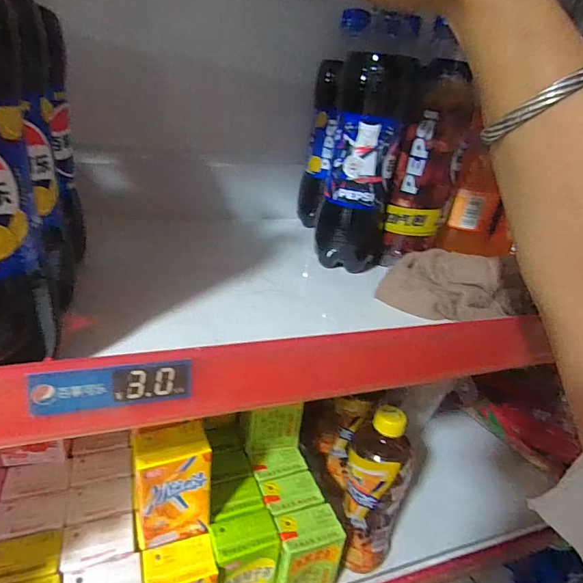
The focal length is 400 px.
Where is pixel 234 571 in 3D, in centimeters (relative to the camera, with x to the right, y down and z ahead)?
(-5.6, 27.0, 38.7)

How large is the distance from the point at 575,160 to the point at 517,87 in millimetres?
45

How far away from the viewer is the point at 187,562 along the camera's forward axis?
36.9 cm

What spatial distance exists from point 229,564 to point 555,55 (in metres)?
0.452

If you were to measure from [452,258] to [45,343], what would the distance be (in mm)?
312

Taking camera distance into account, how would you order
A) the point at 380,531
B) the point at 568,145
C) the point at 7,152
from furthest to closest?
the point at 380,531 → the point at 568,145 → the point at 7,152

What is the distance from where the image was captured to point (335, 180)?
0.362m

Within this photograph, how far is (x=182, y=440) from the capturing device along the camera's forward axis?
0.363 m

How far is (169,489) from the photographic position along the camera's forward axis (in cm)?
35.7

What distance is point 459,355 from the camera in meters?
0.309

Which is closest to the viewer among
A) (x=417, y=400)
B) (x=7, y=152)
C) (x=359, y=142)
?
(x=7, y=152)

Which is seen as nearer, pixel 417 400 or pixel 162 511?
pixel 162 511

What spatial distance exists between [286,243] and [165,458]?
248 mm

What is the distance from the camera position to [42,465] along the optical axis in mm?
427

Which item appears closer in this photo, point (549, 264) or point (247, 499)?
point (549, 264)

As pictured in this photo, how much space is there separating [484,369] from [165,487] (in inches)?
11.29

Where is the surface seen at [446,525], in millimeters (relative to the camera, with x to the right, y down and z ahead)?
(215, 328, 581)

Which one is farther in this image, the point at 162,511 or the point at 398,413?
the point at 398,413

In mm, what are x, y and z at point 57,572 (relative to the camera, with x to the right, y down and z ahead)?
(-206, 247, 341)

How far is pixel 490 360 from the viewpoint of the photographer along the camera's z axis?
318mm

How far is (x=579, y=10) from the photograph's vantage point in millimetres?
560

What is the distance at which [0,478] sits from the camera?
406 millimetres

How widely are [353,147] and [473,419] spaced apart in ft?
1.783
